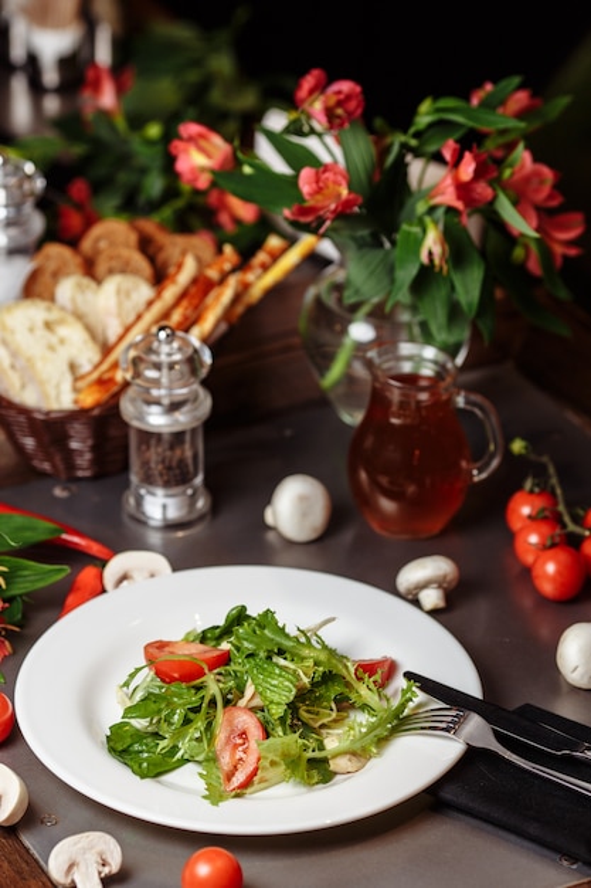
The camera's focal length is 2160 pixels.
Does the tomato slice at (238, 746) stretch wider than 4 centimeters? No.
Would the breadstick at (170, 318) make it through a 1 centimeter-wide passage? No.
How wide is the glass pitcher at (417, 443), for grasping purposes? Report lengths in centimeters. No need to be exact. roughly 10 centimeters
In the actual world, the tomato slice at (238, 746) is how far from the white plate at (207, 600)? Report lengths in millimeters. ~163 millimeters
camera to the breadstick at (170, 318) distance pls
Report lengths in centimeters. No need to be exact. I'd estimate 155 centimeters.
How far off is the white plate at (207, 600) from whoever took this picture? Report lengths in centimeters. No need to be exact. About 140 centimeters.
